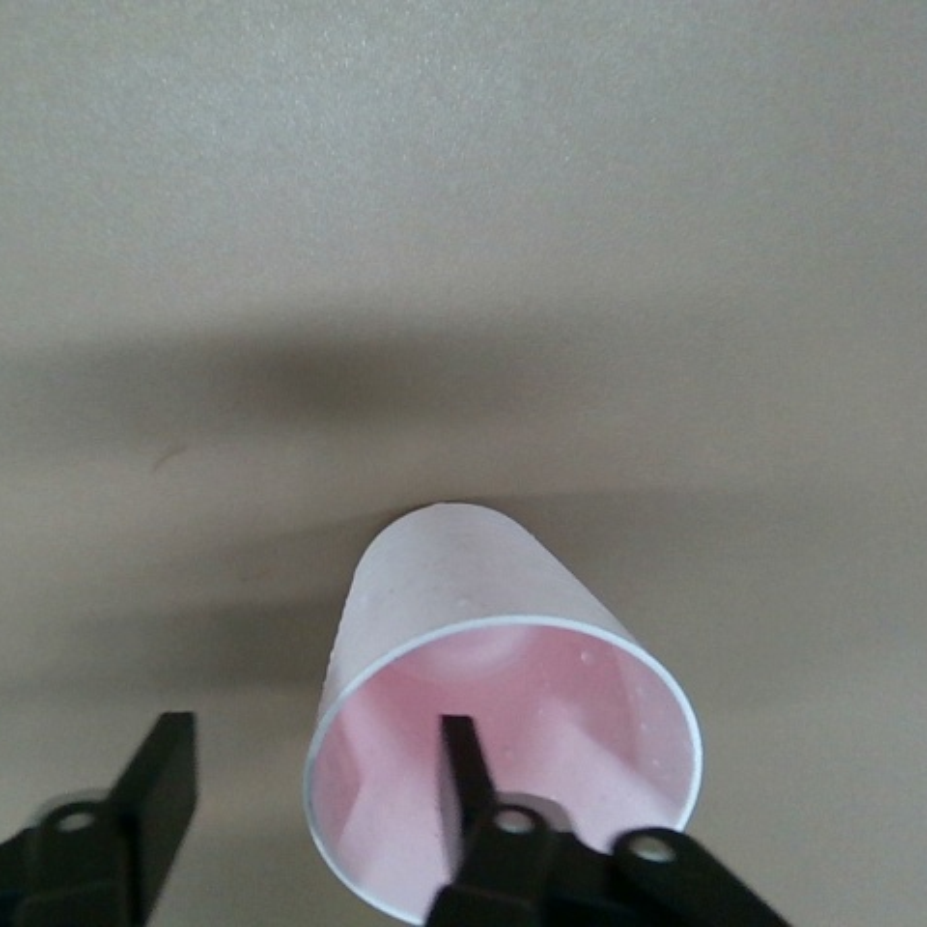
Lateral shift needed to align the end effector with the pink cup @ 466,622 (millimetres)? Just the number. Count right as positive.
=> 28
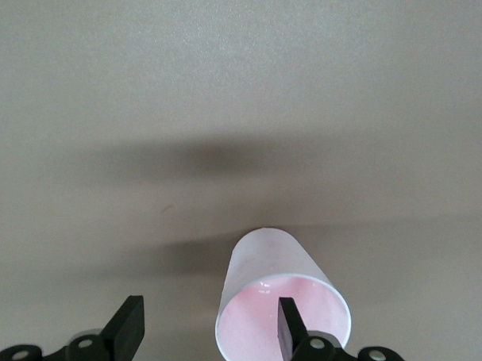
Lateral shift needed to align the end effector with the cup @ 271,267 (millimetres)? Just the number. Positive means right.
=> 31
